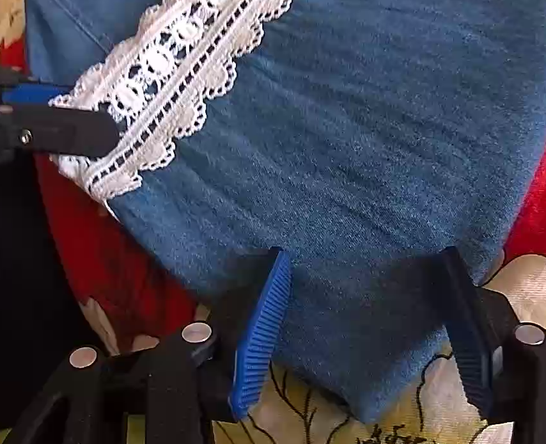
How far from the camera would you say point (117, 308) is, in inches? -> 6.2 in
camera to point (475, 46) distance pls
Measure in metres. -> 0.118 m
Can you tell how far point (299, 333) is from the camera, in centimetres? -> 11.5 cm
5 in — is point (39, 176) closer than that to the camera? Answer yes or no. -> no
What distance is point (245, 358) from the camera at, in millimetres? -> 81 mm
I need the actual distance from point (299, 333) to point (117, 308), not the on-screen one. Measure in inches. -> 3.4 in
